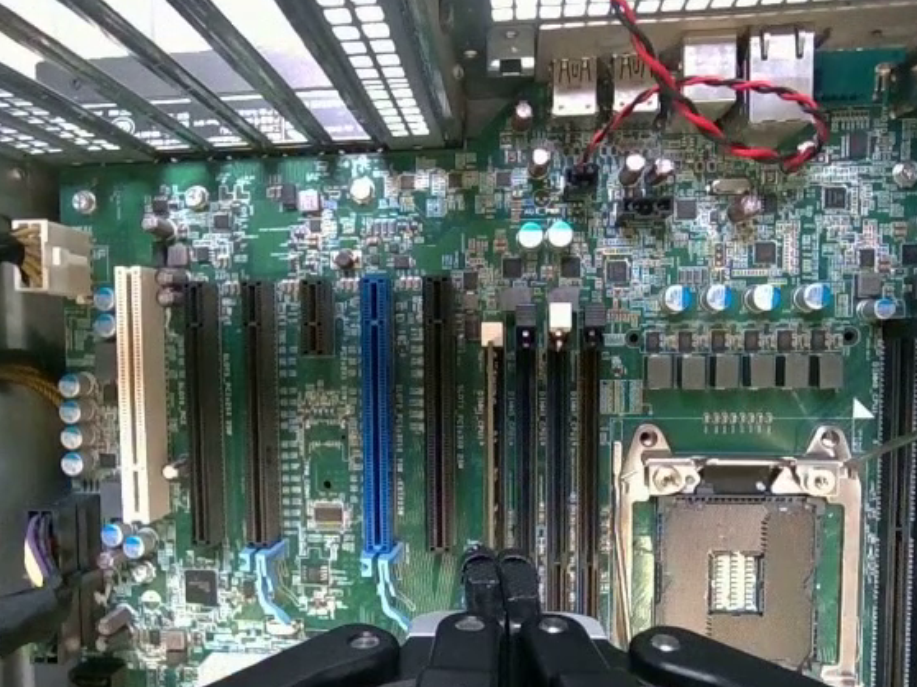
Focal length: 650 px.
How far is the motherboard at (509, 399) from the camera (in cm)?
21.5
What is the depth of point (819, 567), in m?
0.21
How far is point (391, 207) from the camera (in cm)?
21.6
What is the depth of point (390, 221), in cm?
21.6
